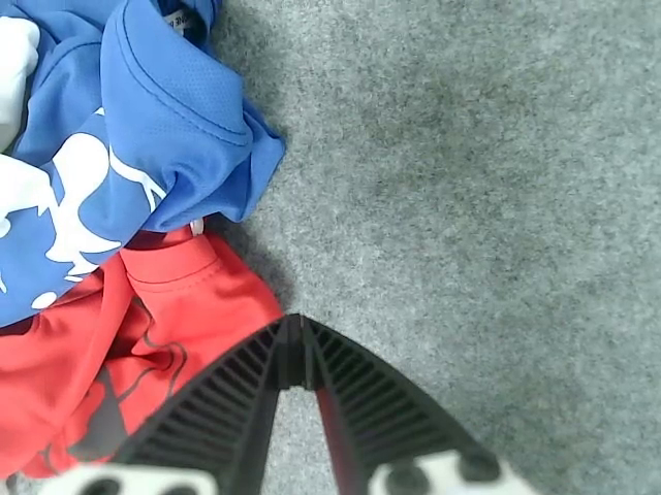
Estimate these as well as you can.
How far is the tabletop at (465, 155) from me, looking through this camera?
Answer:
229mm
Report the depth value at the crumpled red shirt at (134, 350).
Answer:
235mm
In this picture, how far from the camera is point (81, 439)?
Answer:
217mm
